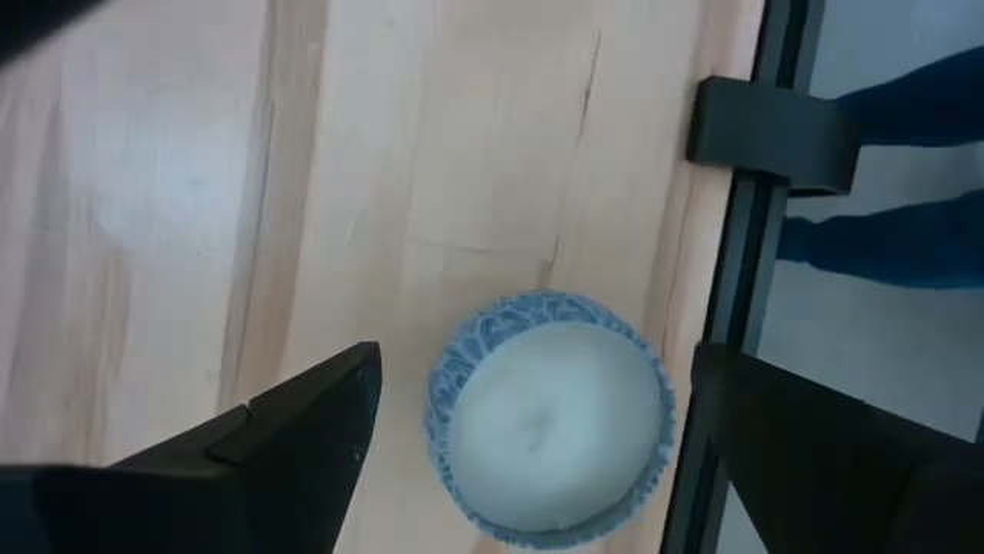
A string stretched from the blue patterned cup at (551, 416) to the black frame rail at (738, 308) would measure 9.2 centimeters.
